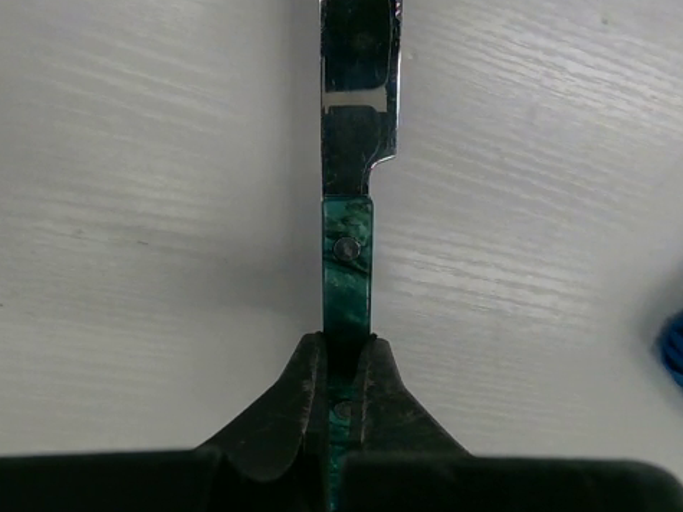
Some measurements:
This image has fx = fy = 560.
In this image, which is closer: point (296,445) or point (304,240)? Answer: Point (296,445)
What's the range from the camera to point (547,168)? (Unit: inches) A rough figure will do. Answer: 6 inches
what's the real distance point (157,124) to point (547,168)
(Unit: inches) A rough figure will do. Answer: 4 inches
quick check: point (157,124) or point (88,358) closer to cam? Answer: Point (157,124)
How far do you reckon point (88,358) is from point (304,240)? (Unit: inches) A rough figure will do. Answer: 3 inches
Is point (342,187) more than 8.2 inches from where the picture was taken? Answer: No
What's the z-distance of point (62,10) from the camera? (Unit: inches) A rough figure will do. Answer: 5 inches
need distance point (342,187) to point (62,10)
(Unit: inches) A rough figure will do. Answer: 3 inches
